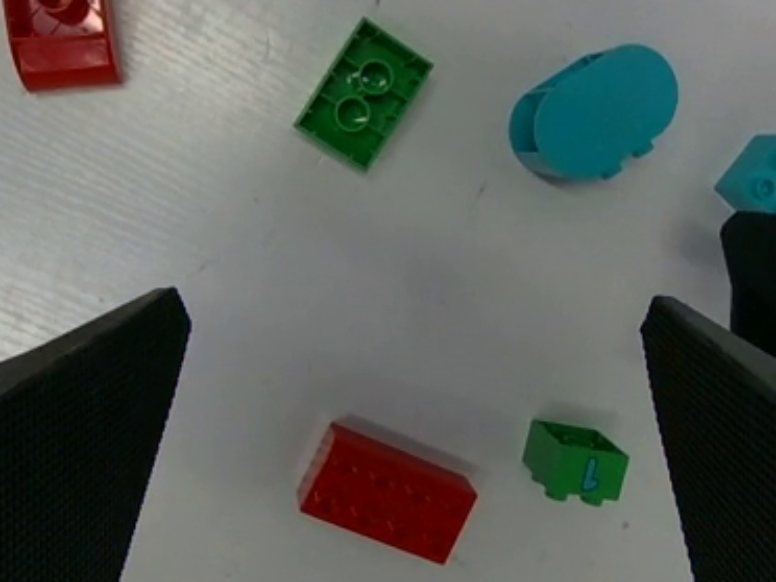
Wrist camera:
What is the longest dimension of the flat green lego at (366,92)?
A: 3cm
B: 2cm
C: 5cm
C

Find the distance between the flat green lego at (366,92) and the camera.
A: 90cm
B: 52cm
C: 30cm
C

What is the length of the red brick at (386,491) at its widest or tallest, whichever is longer?
A: 6cm
B: 4cm
A

